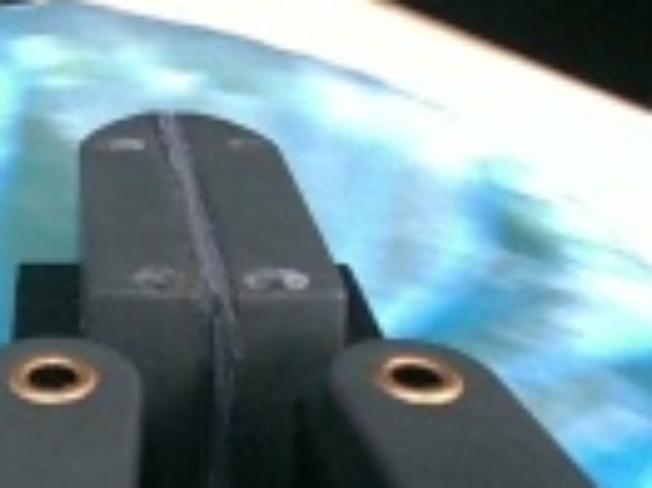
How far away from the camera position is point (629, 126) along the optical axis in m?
0.647

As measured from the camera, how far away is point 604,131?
628 mm

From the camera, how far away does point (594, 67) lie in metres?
1.505

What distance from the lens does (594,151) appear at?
61.3 centimetres
